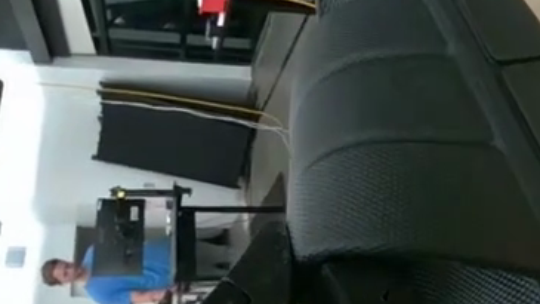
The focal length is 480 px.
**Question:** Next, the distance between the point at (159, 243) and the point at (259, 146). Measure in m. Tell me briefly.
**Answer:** 1.84 m or so.

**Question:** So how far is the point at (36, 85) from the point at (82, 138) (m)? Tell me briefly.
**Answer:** About 0.72 m, straight-line.

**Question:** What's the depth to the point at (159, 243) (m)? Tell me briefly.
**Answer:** Estimated at 3.38 m.

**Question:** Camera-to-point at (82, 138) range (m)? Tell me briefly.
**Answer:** Around 4.71 m.

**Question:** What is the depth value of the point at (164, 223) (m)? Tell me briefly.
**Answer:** Approximately 3.40 m.

